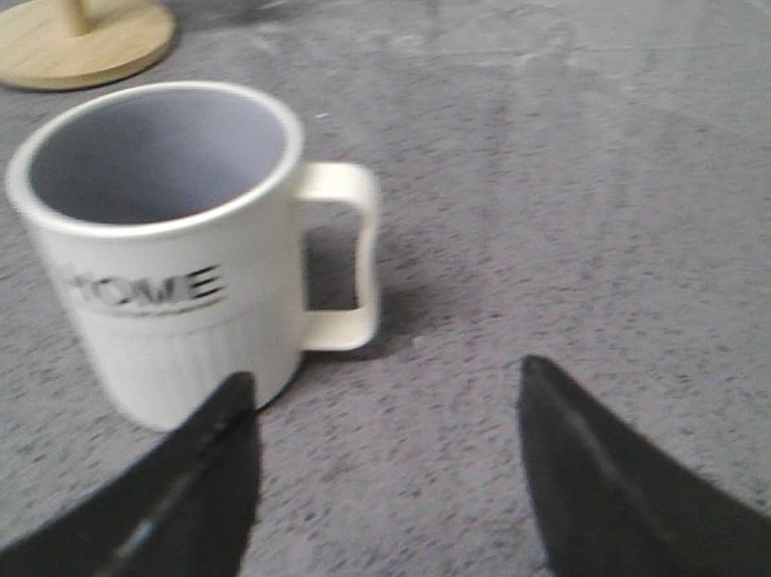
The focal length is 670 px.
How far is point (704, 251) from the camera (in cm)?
29.1
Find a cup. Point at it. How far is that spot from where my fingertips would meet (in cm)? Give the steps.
Where the fingertips would meet: at (394, 416), depth ≈ 11.7 cm
Cup: at (173, 250), depth ≈ 16.5 cm
Ahead = object depth - fingertip depth = 16.5 - 11.7 = 4.8 cm
Right of the fingertips ≈ -5.4 cm
Down from the fingertips ≈ -2.8 cm
Total distance = √(ahead² + right² + down²) = √(4.8² + (-5.4)² + (-2.8)²) = 7.7 cm
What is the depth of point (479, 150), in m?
0.355
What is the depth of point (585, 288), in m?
0.274
